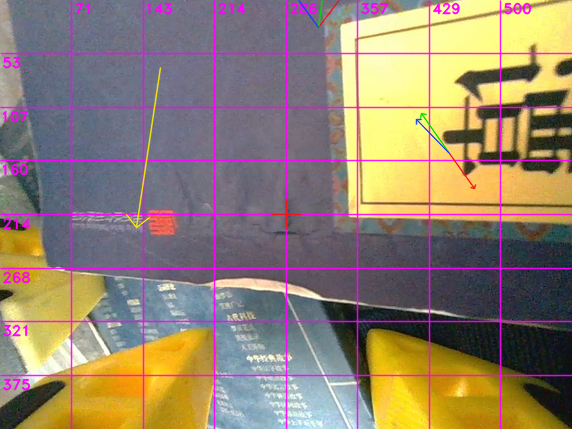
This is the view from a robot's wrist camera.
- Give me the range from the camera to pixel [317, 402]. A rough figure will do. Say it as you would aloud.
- Eleven centimetres.
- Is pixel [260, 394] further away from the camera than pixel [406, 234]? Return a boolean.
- True
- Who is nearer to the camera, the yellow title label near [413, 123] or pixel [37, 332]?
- The yellow title label near [413, 123].
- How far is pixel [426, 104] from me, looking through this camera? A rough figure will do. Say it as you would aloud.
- Six centimetres.
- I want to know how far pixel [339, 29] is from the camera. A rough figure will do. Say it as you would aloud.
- Six centimetres.
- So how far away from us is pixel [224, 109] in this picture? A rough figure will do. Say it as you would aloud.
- Eight centimetres.
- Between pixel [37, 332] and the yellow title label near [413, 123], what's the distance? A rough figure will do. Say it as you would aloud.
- Fourteen centimetres.
